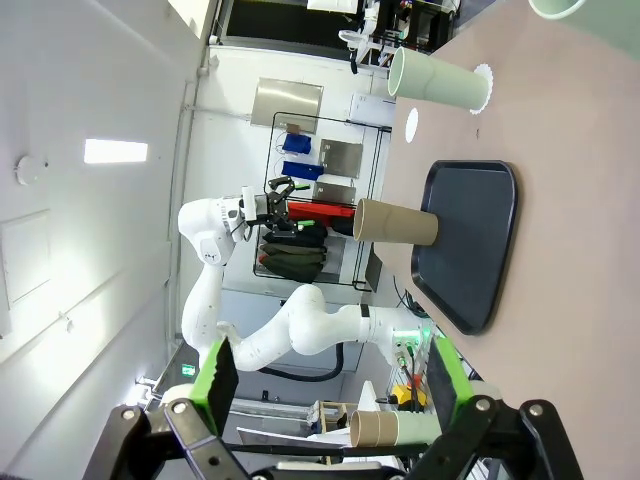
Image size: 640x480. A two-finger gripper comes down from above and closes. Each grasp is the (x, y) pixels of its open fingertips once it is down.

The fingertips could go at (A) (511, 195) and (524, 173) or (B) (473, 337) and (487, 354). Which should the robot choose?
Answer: A

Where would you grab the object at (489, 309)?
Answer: [[497, 256], [515, 266]]

